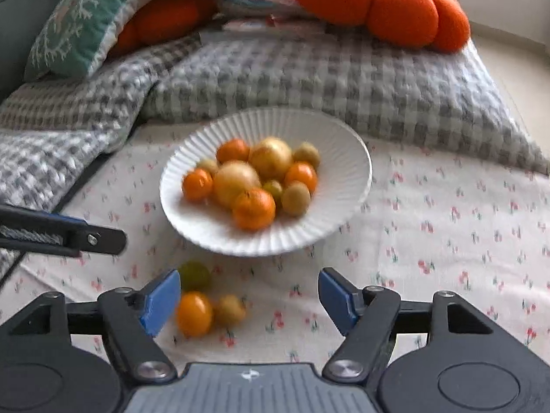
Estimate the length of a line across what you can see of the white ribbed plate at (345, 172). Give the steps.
Physical size ≈ 20.5 cm
Edges: (160, 182), (370, 182)
Size in the image = 370 - 160 = 210 px
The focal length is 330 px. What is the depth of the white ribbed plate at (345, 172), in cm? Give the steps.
Distance from the camera = focal length × physical size / size in the image = 330 × 20.5 / 210 = 32.2 cm
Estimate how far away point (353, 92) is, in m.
0.378
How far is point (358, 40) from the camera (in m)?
0.455
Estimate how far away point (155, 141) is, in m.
0.457
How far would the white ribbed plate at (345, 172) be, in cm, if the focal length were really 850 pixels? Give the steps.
Distance from the camera = focal length × physical size / size in the image = 850 × 20.5 / 210 = 83.0 cm
